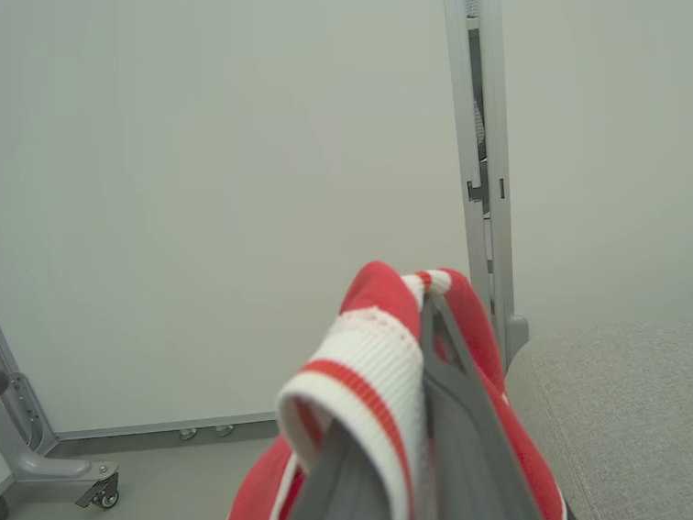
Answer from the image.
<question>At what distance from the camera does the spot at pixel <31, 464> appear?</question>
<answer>0.901 meters.</answer>
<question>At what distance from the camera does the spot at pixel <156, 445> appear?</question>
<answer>1.056 meters.</answer>
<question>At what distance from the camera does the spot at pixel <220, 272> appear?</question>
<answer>0.872 meters.</answer>
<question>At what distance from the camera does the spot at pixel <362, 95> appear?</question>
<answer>0.747 meters.</answer>
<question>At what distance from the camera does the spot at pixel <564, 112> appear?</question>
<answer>0.706 meters.</answer>
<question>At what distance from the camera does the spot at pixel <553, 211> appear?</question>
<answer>0.754 meters.</answer>
